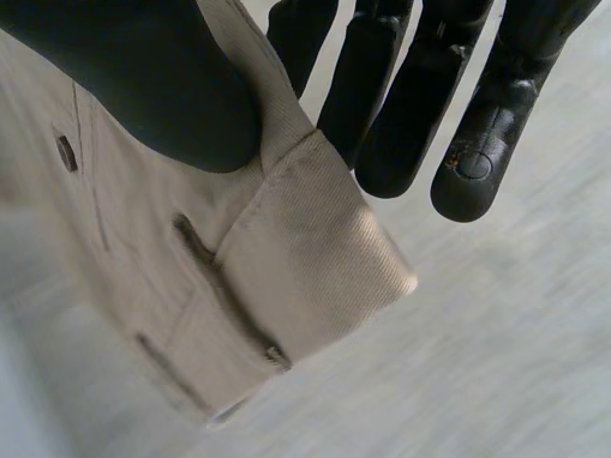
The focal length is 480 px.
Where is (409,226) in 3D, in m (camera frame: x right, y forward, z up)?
(0.130, 0.589, 0.004)

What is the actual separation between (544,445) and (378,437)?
7.27 inches

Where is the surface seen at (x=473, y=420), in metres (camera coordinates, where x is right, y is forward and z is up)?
(0.192, 0.543, -0.219)

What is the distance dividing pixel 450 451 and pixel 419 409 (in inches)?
2.19

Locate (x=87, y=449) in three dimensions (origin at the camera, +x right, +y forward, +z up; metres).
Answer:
(-0.262, 0.582, -0.265)

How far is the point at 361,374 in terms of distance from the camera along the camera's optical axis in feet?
1.852

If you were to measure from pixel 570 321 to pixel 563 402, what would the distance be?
0.298 feet

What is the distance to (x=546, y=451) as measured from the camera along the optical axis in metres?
0.529

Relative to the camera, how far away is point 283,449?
56.0 centimetres

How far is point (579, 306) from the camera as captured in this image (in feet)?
1.809

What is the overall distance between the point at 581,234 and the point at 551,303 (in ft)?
0.308

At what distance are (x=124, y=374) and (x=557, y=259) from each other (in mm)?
547

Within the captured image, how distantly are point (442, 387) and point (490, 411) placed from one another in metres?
0.059

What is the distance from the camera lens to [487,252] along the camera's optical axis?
1.881 feet

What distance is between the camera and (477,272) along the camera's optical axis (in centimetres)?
57.0

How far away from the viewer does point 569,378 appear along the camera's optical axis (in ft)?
1.769

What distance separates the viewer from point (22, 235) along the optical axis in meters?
0.641

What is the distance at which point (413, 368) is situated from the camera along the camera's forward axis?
560mm
